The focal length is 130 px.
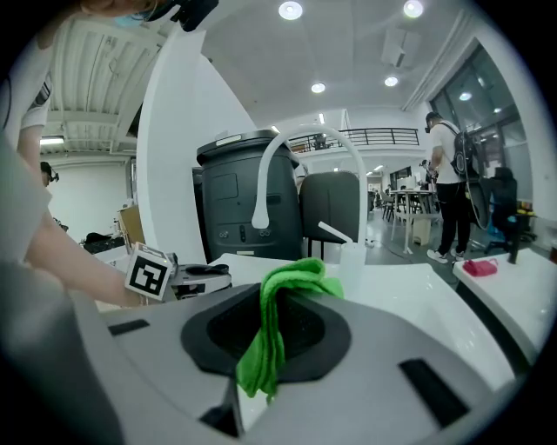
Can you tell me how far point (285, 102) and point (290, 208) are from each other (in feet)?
18.173

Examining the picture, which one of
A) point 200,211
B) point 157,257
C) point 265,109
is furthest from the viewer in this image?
point 265,109

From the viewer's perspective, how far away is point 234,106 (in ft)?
6.836

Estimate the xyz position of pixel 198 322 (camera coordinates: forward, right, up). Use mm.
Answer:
(48, -34, -47)

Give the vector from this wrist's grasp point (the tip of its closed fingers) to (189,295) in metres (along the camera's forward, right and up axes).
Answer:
(0.091, -0.142, -0.080)

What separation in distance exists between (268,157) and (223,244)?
59.7cm

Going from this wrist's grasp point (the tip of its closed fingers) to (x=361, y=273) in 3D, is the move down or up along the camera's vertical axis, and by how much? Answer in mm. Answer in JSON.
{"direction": "down", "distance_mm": 60}

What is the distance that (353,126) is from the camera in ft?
12.861

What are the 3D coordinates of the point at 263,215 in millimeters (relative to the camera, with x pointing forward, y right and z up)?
(215, -14, 11)

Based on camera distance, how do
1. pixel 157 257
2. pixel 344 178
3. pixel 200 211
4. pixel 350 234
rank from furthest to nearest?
pixel 200 211, pixel 350 234, pixel 344 178, pixel 157 257

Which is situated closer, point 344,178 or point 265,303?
point 265,303

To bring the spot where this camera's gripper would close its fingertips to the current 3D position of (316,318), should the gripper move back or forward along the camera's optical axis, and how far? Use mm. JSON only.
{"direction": "back", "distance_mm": 48}

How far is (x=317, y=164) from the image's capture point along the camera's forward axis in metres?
5.065

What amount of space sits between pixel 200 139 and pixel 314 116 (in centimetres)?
510.8

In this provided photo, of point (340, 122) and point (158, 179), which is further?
point (340, 122)

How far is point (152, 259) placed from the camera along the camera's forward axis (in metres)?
0.152

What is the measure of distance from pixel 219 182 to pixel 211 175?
0.073 meters

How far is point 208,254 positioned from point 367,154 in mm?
5755

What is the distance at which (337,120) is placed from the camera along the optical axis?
14.398ft

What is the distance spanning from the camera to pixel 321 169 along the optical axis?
5211mm

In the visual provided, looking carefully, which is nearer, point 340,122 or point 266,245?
point 266,245

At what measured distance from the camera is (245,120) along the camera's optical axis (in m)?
2.442

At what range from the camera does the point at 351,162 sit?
4.544 meters

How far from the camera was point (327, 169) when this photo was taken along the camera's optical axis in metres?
5.201

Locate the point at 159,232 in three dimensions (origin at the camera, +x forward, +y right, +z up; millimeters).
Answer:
(462, -478, -45)

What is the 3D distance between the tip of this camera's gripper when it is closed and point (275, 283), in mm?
20

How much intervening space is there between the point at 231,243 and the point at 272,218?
25.8 centimetres
